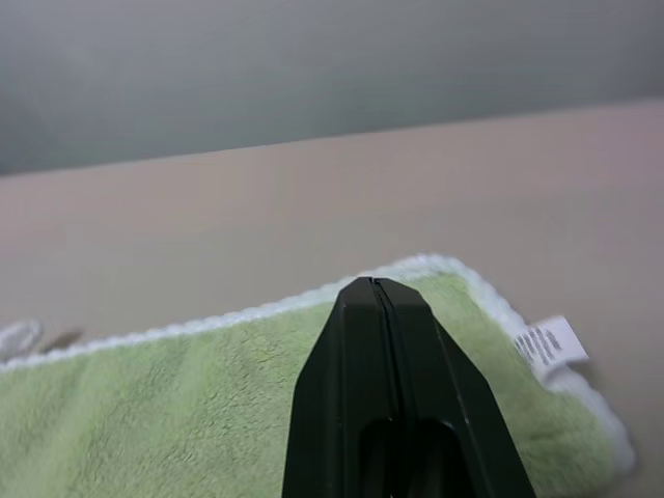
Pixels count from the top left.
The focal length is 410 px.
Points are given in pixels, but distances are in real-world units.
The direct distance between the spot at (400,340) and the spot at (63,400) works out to 157 mm.
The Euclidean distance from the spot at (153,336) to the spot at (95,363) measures 25 mm.
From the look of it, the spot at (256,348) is 163 mm from the camera.
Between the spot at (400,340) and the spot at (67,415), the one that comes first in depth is the spot at (400,340).
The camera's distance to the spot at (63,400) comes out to 162 mm.
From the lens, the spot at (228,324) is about 177 mm away.
